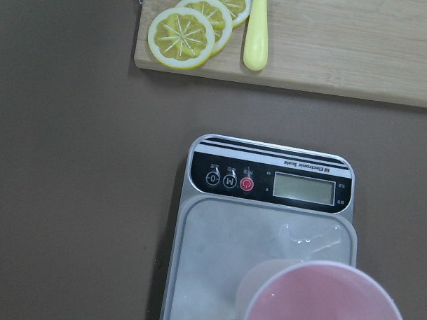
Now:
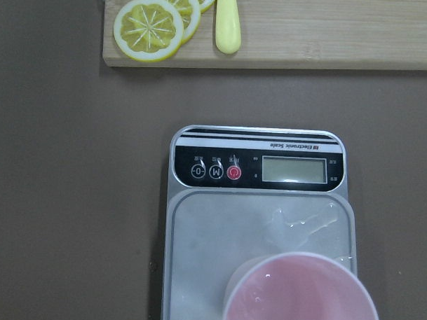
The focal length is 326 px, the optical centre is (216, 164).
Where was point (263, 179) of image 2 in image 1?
[274, 194]
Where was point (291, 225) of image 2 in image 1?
[296, 241]
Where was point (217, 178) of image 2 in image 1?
[230, 188]
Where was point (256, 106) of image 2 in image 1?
[274, 123]
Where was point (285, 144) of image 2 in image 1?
[298, 163]
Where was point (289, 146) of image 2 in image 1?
[302, 166]
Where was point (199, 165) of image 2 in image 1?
[214, 173]
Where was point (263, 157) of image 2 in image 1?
[276, 173]
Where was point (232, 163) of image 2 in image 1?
[246, 175]
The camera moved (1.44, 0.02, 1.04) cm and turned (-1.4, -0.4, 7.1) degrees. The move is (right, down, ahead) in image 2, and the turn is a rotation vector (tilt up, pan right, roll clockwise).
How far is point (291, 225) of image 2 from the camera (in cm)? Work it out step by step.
In image 1: (296, 241)
Lens distortion: small
Corrected for the turn = (296, 241) rotated by (1.4, 0.4, -7.1) degrees = (306, 222)
Parallax in x = 306 - 291 = 15 px
Pixels from centre = 306 - 216 = 90 px
Depth = (focal length * move right - pixels from centre * move ahead) / parallax = (326 * 1.44 - 90 * 1.04) / 15 = (469.44 - 93.6) / 15 = 375.84 / 15 = 25.1 cm
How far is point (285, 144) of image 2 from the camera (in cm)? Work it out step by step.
In image 1: (298, 163)
Lens distortion: small
Corrected for the turn = (298, 163) rotated by (1.4, 0.4, -7.1) degrees = (299, 145)
Parallax in x = 299 - 285 = 14 px
Pixels from centre = 299 - 216 = 83 px
Depth = (focal length * move right - pixels from centre * move ahead) / parallax = (326 * 1.44 - 83 * 1.04) / 14 = (469.44 - 86.32) / 14 = 383.12 / 14 = 27.4 cm
